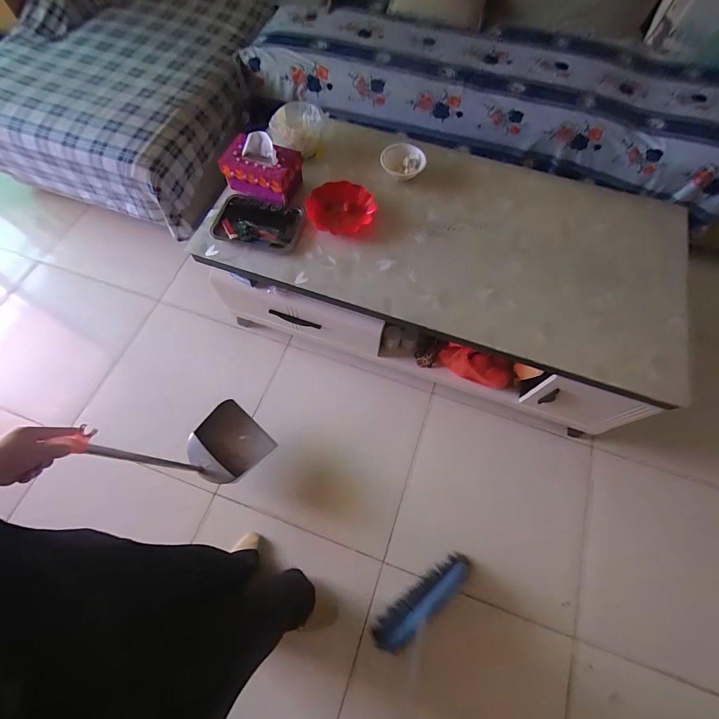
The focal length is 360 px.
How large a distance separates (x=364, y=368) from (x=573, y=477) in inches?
34.85

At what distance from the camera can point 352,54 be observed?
134.1cm

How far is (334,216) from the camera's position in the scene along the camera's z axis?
1107 millimetres

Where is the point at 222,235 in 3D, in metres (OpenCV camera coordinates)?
(-0.403, -0.363, 1.061)

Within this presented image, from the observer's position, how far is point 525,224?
1.13 meters

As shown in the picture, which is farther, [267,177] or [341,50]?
[341,50]

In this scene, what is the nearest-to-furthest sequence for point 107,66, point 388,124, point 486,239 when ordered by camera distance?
point 486,239 → point 107,66 → point 388,124

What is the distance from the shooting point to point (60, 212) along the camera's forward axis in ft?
6.24

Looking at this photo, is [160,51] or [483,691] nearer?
[483,691]

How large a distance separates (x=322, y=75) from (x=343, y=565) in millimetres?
1761

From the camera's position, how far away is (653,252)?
3.724 ft

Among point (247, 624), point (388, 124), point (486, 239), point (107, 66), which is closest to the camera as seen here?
point (247, 624)

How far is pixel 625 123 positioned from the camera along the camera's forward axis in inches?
55.69

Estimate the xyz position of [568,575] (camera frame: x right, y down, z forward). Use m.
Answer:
(0.705, 0.727, 1.216)

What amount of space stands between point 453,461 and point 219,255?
43.04 inches

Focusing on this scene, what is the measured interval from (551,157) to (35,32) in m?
2.03

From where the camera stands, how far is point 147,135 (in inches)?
46.77

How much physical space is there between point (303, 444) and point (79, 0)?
66.74 inches

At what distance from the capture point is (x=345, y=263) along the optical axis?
41.50 inches

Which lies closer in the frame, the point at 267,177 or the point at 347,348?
the point at 267,177

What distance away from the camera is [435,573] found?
1.16 metres

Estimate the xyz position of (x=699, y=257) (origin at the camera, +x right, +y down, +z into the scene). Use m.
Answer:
(1.521, -0.457, 1.613)

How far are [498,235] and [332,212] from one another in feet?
1.63
